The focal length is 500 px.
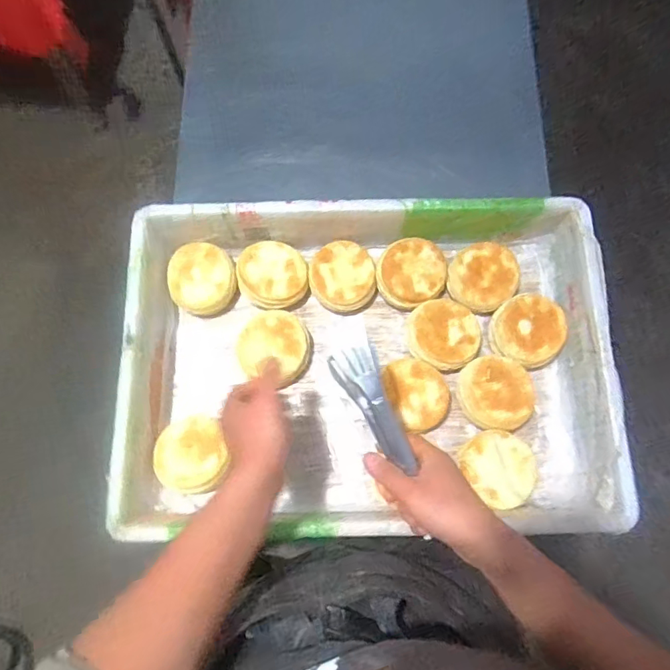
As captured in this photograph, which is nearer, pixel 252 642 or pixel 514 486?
pixel 252 642

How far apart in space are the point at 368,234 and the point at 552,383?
12.90 inches

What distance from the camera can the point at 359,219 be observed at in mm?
663

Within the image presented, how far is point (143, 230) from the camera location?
2.115 feet

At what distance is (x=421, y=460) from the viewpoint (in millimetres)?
511

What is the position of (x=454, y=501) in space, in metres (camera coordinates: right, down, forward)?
(0.111, 0.153, 0.460)

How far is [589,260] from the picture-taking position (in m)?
0.63

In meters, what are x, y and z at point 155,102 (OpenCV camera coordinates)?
(-0.668, -0.864, 1.854)

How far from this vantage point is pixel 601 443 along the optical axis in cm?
60.7

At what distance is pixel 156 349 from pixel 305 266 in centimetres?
23.5

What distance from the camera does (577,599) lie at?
1.374 feet

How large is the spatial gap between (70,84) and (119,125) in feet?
0.66

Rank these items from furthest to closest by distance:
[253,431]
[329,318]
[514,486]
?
[329,318] → [514,486] → [253,431]

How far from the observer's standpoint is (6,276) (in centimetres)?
178.3

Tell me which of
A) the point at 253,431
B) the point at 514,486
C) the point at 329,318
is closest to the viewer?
the point at 253,431

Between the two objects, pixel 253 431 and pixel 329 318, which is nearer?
pixel 253 431

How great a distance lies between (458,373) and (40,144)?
1.71m

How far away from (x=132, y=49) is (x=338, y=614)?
1.93 meters

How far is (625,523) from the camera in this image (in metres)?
0.54

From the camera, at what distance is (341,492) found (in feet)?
2.16

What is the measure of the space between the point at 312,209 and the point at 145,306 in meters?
0.25

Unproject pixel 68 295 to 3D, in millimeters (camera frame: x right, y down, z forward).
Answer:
(-977, -145, 1827)

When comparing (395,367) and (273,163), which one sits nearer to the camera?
(395,367)
